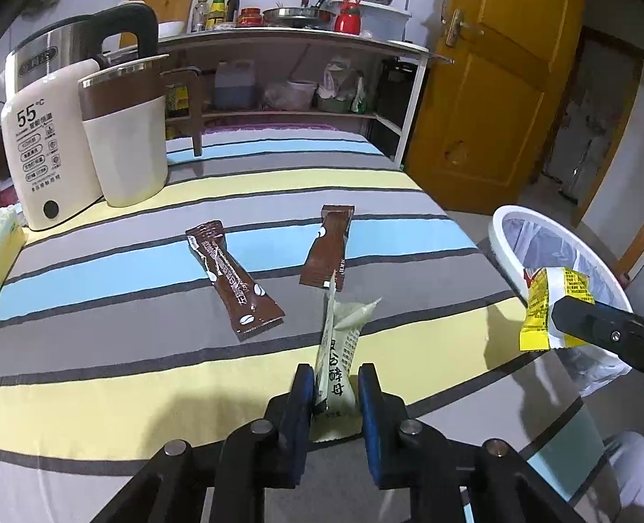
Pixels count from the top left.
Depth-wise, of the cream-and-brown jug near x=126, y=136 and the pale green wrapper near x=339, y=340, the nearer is the pale green wrapper.
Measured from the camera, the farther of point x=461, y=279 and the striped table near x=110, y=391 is point x=461, y=279.
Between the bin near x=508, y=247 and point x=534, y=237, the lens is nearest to the bin near x=508, y=247.
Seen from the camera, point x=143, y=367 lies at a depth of 0.117 m.
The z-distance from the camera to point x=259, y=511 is 0.045 m.
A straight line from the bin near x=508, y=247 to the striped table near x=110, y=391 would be 0.323 m long.
